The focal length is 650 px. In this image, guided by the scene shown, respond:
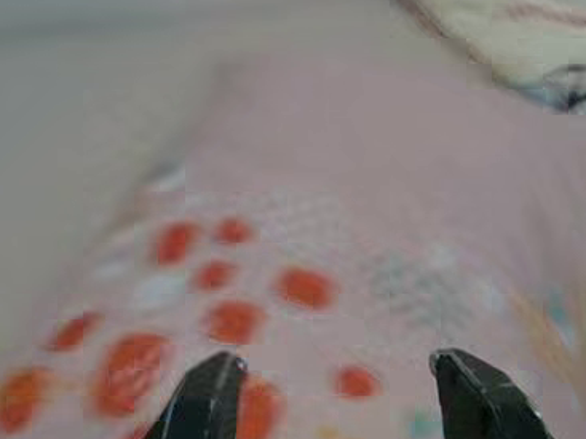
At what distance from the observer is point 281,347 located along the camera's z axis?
303 mm

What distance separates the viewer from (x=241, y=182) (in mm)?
407

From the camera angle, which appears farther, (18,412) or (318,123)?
(318,123)

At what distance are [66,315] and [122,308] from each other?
3.3 centimetres

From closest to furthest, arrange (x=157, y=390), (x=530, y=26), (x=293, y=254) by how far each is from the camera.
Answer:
(x=157, y=390) → (x=293, y=254) → (x=530, y=26)

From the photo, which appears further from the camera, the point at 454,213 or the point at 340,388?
the point at 454,213

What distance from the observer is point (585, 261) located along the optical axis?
469mm

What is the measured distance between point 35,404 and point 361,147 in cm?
26.2

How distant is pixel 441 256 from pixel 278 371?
0.438 ft

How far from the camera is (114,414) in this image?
0.28 metres

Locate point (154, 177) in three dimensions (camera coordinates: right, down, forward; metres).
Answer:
(-0.093, -0.027, 0.440)

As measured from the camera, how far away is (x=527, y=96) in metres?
0.73

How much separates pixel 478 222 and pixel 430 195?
0.114ft

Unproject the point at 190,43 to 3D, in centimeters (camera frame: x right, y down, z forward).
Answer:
(-13.1, -22.1, 84.9)

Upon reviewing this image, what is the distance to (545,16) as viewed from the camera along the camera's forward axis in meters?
0.83

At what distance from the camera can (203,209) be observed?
38.7cm

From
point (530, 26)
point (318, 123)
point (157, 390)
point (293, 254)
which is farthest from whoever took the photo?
point (530, 26)

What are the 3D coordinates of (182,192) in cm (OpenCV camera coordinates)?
(-6.9, -1.6, 40.8)

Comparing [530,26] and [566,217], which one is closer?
[566,217]

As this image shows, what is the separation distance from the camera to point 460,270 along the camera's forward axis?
374mm

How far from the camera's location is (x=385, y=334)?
320mm

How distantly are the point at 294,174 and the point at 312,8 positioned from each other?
578mm

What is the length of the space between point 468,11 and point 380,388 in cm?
68.5
